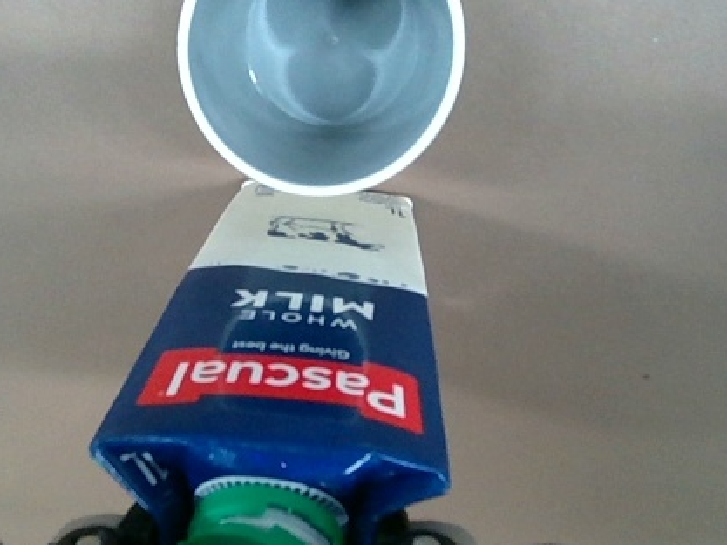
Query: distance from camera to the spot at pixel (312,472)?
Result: 11.6 cm.
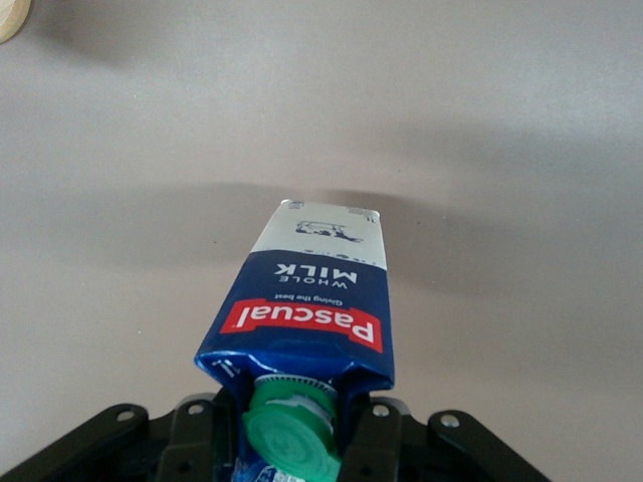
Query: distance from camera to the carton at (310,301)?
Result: 14.4 cm.
